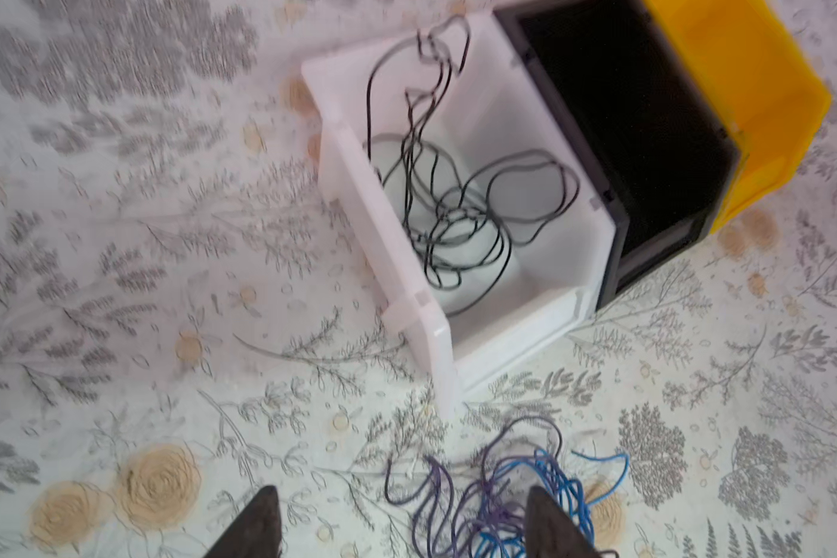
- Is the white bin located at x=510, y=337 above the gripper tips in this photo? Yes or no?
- yes
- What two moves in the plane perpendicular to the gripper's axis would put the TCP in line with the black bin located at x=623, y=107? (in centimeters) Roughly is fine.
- right by 17 centimeters, up by 6 centimeters
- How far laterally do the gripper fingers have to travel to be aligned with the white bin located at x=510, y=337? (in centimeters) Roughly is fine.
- right by 6 centimeters
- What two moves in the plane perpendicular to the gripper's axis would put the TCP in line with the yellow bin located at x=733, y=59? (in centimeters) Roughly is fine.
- right by 28 centimeters, up by 9 centimeters
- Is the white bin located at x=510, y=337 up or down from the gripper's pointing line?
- down
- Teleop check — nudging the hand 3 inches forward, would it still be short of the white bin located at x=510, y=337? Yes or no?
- yes
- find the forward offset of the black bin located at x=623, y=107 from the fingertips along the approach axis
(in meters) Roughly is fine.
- ~0.26 meters
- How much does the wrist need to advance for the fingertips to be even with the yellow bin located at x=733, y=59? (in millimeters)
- ~307 millimeters
